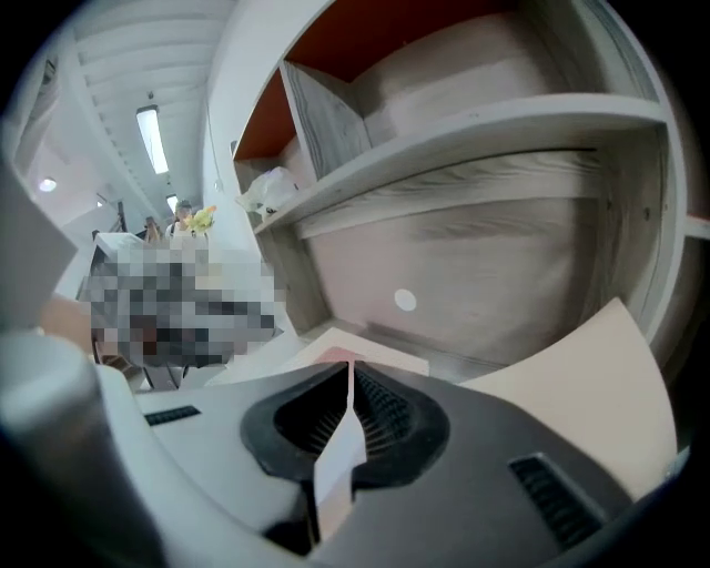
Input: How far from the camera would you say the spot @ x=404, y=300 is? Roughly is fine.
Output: 329 mm
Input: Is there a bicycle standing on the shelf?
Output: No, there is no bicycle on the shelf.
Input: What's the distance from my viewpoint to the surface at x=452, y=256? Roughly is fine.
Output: 230 mm
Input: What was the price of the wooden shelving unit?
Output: The photo cannot show its price.
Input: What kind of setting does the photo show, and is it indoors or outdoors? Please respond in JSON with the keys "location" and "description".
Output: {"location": "indoors", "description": "a room with a white ceiling, ceiling lights and a wooden shelving unit"}
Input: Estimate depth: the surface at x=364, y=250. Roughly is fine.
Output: 345 mm
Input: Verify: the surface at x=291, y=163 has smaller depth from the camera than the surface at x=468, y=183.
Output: No
